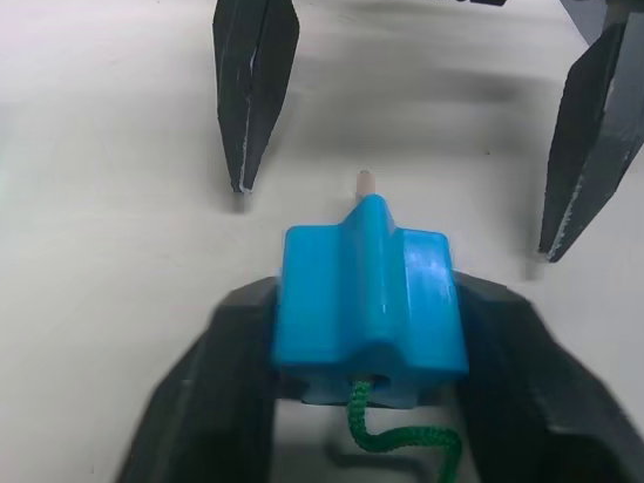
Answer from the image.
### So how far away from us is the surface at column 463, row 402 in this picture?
7.9 cm

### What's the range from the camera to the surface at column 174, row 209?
11.8 cm

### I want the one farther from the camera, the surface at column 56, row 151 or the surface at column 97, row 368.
the surface at column 56, row 151

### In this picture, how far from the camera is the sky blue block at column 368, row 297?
7.5 cm

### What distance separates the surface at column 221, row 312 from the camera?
7.7 cm

